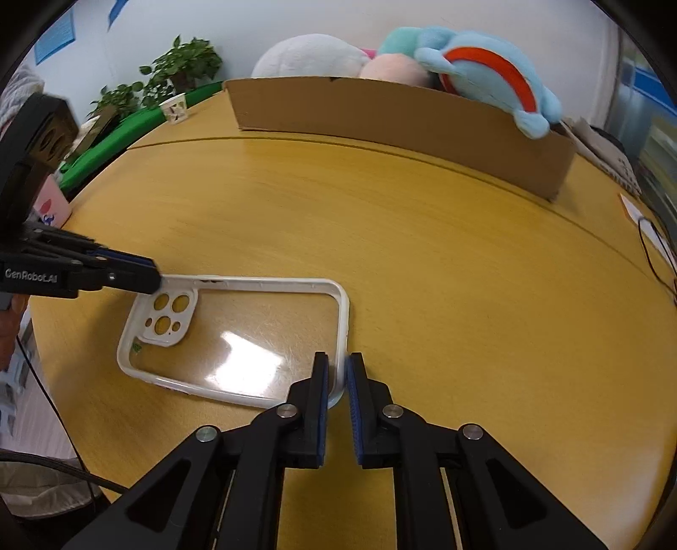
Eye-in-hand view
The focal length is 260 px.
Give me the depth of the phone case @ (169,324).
approx. 15 cm

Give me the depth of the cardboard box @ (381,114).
approx. 23 cm

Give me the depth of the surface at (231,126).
approx. 36 cm

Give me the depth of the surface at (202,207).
approx. 22 cm

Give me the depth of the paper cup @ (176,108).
approx. 44 cm

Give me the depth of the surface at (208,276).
approx. 16 cm

